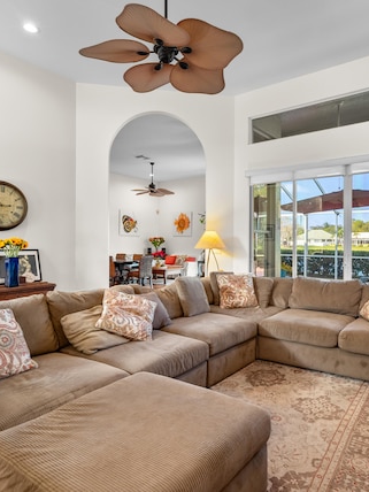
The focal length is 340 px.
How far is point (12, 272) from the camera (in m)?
3.428
